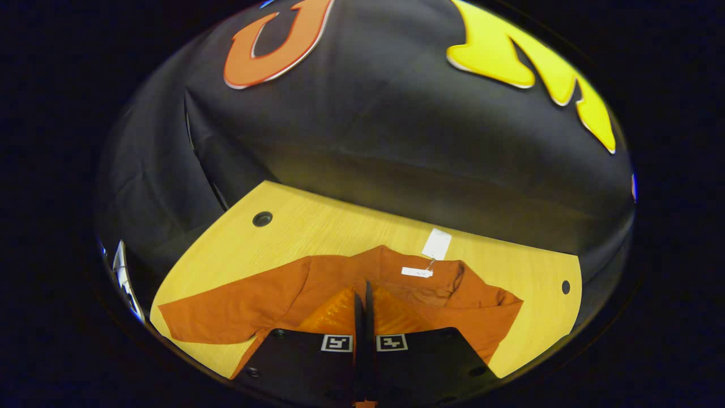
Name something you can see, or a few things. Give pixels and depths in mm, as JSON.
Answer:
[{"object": "white tag", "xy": [436, 244], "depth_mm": 355}]

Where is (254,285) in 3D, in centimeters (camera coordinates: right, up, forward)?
(-19.9, -15.9, 26.1)

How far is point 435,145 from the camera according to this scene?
229 millimetres

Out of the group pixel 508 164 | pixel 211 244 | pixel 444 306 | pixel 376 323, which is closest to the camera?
pixel 376 323

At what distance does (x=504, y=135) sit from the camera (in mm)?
168

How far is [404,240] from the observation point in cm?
36.6

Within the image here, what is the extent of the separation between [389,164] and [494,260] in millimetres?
329

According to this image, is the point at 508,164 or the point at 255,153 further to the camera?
the point at 255,153

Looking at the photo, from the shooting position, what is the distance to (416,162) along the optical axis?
26.4 centimetres

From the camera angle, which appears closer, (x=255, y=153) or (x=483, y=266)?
(x=483, y=266)

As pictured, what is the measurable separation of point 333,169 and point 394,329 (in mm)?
323

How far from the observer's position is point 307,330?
0.072m

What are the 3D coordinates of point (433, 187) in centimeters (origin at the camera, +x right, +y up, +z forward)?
(12.1, 4.1, 29.8)

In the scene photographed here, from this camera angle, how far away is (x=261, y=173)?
17.02 inches

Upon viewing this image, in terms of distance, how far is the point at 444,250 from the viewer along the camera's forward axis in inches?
13.54

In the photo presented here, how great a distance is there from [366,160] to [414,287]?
25.8 cm

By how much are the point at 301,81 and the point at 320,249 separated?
346 mm

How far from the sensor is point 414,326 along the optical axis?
76 mm
